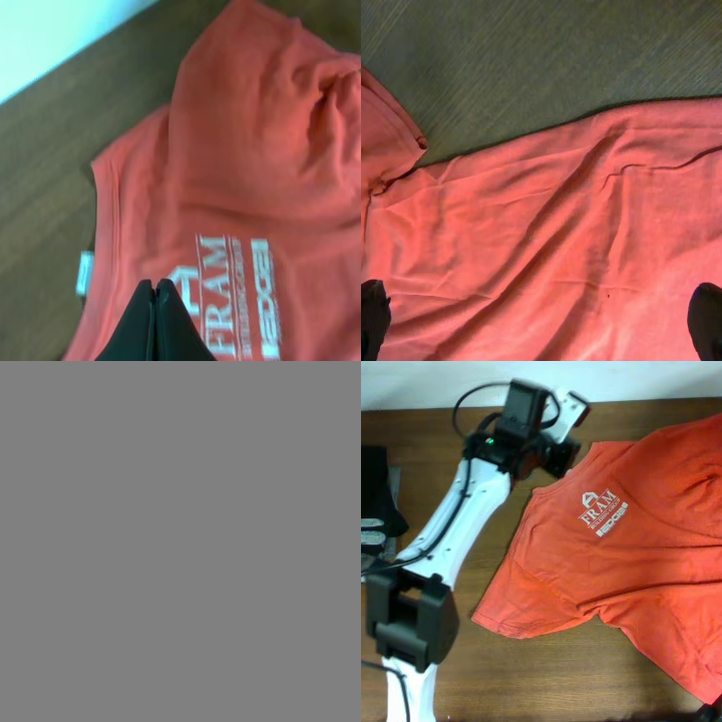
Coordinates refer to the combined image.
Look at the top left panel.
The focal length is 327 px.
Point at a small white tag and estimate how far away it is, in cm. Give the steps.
Location: (83, 273)
Edges: (81, 297), (88, 251)
Size in the image = sqrt((88 - 81)^2 + (297 - 251)^2) = 47 px
Actual size: about 3.9 cm
Distance = focal length * actual size / size in the image = 327 * 3.9 / 47 = 27.1 cm
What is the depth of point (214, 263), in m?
0.297
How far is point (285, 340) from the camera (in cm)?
27.5
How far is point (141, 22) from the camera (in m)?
0.409
